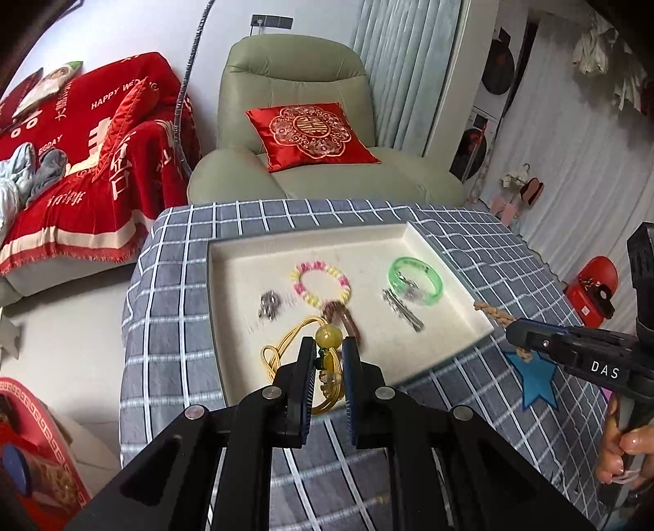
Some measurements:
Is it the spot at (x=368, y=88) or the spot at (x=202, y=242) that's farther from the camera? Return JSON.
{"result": "spot at (x=368, y=88)"}

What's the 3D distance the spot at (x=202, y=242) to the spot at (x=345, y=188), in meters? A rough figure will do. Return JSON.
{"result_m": 0.50}

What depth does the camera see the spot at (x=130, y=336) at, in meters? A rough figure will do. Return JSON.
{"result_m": 0.20}

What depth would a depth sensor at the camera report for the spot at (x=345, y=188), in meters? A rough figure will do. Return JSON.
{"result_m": 0.70}

